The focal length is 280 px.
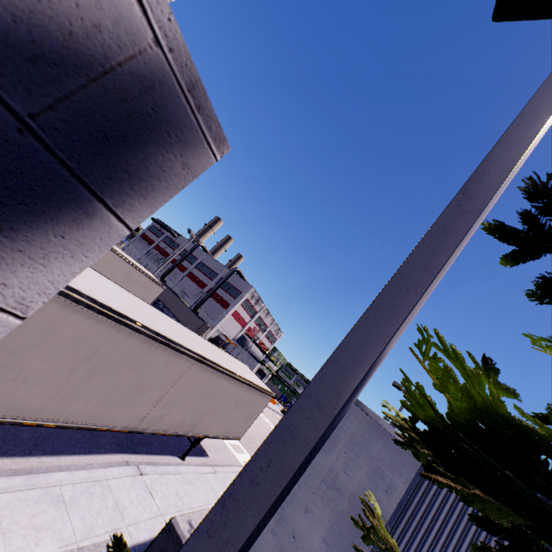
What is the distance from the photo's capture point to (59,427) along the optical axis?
243 inches

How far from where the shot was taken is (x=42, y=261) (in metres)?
0.41

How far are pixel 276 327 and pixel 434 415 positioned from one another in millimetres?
70191

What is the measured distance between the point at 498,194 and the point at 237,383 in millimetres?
11127

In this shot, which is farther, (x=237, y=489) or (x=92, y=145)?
(x=237, y=489)

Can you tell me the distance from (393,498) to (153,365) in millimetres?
6392

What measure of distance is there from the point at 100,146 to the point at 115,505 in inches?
359

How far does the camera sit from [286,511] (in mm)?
3105

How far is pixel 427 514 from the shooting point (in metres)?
2.96

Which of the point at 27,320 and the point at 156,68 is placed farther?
the point at 27,320

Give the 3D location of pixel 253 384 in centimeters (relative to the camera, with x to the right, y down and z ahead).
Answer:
(-103, 486, 1239)

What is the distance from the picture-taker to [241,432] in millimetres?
13914

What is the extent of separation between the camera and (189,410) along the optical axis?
965 cm

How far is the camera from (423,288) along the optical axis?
4.53 feet

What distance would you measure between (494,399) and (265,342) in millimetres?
71125

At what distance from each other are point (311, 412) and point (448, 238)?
1.16 metres

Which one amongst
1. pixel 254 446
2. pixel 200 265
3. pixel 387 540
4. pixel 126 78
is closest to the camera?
pixel 126 78

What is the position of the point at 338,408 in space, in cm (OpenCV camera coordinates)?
(27, 57, 119)

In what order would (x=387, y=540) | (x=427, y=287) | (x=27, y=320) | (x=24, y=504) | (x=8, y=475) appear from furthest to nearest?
(x=8, y=475) > (x=24, y=504) > (x=27, y=320) > (x=387, y=540) > (x=427, y=287)

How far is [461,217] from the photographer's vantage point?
1552mm

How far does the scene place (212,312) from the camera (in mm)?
54656

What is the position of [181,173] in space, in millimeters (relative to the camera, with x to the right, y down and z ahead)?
(-172, -187, 504)

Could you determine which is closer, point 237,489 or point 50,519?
point 237,489
